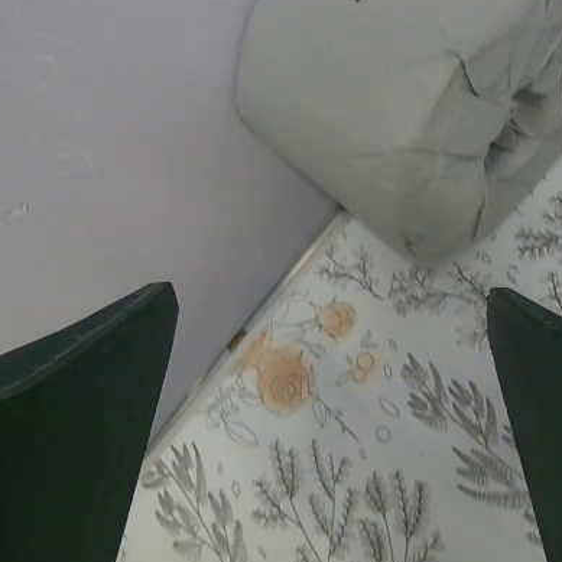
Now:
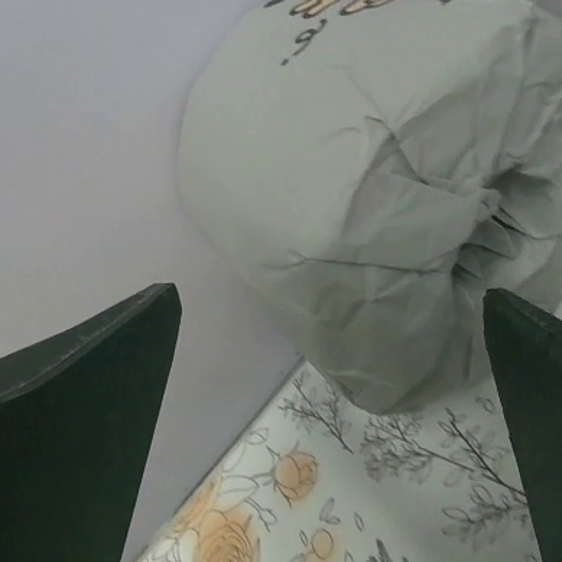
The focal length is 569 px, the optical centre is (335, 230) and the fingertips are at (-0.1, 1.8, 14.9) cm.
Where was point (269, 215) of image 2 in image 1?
[362, 118]
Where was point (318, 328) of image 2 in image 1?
[398, 197]
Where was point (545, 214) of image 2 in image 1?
[537, 119]
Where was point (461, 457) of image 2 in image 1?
[467, 294]
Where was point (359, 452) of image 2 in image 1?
[387, 299]
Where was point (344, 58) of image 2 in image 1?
[414, 1]
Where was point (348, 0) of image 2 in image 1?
out of view
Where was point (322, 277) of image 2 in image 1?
[408, 161]
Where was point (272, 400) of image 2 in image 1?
[308, 267]
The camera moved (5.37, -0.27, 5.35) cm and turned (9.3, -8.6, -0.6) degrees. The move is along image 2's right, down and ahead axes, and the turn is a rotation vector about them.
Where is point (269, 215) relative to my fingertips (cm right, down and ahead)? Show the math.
In image 1: (362, 118)
Lens distortion: small
Corrected for the turn = (362, 118) rotated by (-9.3, 8.6, 0.6) degrees = (448, 211)
Shift in x = 448 - 269 = 179 px
Pixels from centre = 448 - 335 = 113 px
Depth = (focal length × move right - pixels from centre × move ahead) / shift = (569 × 5.37 - 113 × 5.35) / 179 = (3055.53 - 604.55) / 179 = 2450.98 / 179 = 13.7 cm
Right of the camera = (x - centre x) × depth / focal length = (269 - 335) × 13.7 / 569 = -1.6 cm
Down from the camera = (y - centre y) × depth / focal length = (215 - 230) × 13.7 / 569 = -0.4 cm
Offset = (right, down, depth) - fingertips = (-1.6, -0.4, 13.7) - (-0.1, 1.8, 14.9) = (-1.5, -2.2, -1.2) cm
Would closing now pinch that exact spot? no
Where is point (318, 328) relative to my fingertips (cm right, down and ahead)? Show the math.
In image 1: (398, 197)
Lens distortion: small
Corrected for the turn = (398, 197) rotated by (-9.3, 8.6, 0.6) degrees = (487, 291)
Shift in x = 487 - 318 = 169 px
Pixels from centre = 487 - 335 = 152 px
Depth = (focal length × move right - pixels from centre × move ahead) / shift = (569 × 5.37 - 152 × 5.35) / 169 = (3055.53 - 813.2) / 169 = 2242.33 / 169 = 13.3 cm
Right of the camera = (x - centre x) × depth / focal length = (318 - 335) × 13.3 / 569 = -0.4 cm
Down from the camera = (y - centre y) × depth / focal length = (328 - 230) × 13.3 / 569 = 2.3 cm
Offset = (right, down, depth) - fingertips = (-0.4, 2.3, 13.3) - (-0.1, 1.8, 14.9) = (-0.3, 0.5, -1.6) cm
Would closing now pinch that exact spot? yes
